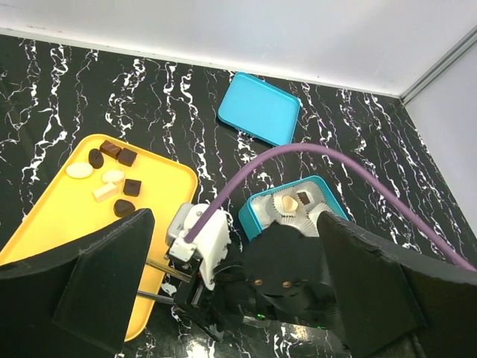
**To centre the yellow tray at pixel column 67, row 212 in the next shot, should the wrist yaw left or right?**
left

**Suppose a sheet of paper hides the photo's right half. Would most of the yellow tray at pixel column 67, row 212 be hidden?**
no

